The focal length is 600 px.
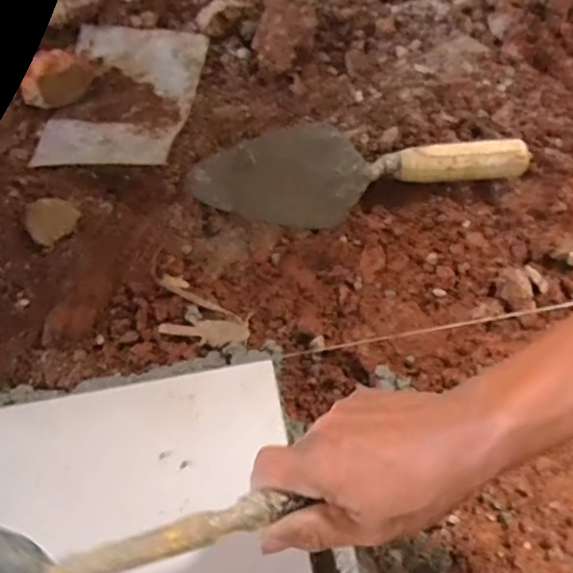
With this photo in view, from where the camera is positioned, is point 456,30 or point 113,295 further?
point 456,30

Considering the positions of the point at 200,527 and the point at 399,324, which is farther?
the point at 399,324

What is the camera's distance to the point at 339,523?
0.303 m

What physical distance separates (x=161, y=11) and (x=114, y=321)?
391 millimetres

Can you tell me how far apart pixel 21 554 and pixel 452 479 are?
0.647 feet

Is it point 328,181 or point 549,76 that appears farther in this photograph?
point 549,76

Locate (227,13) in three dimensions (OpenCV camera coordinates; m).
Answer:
(-0.063, -0.293, 0.648)

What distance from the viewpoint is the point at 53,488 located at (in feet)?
1.336

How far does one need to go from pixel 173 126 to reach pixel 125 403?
0.277 metres

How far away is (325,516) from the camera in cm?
30.4

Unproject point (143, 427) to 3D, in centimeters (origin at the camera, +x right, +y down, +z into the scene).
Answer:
(-10.3, 10.2, 43.3)

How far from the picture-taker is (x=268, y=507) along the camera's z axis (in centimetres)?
30.7

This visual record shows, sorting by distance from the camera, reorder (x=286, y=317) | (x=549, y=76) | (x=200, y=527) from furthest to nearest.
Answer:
(x=549, y=76)
(x=286, y=317)
(x=200, y=527)

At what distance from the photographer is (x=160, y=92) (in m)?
0.608

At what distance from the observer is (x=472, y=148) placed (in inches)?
20.92

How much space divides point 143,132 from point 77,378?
9.57 inches

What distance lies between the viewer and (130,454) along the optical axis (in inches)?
16.68

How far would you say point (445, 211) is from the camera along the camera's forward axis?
1.794ft

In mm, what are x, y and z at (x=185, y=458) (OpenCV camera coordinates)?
(-72, 122, 426)

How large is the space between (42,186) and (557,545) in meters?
0.514

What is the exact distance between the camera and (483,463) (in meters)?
0.290

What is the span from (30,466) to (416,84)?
1.640ft

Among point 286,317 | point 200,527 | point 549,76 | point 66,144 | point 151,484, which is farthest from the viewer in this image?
point 549,76
